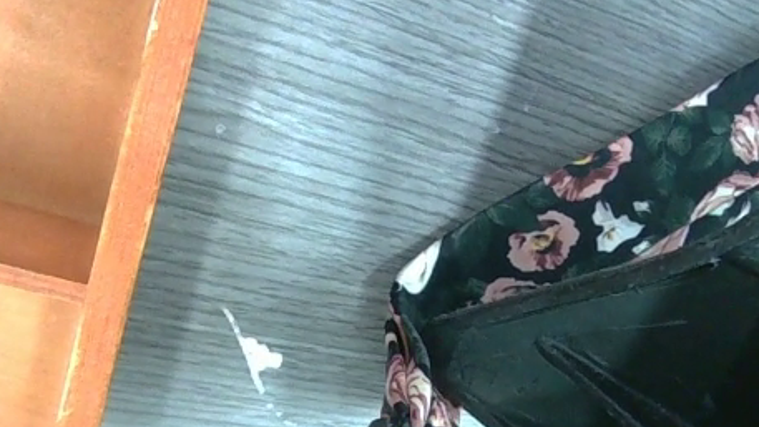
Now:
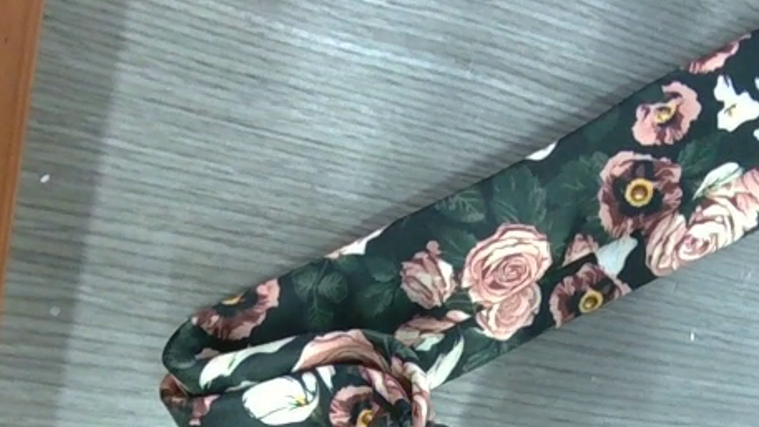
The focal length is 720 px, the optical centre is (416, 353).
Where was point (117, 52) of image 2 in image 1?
out of view
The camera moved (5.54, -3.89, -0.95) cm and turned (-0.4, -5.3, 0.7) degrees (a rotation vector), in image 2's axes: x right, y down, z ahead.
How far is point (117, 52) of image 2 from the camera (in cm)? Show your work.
Match in image 1: out of view, so can't triangulate
Depth ≈ 14.9 cm
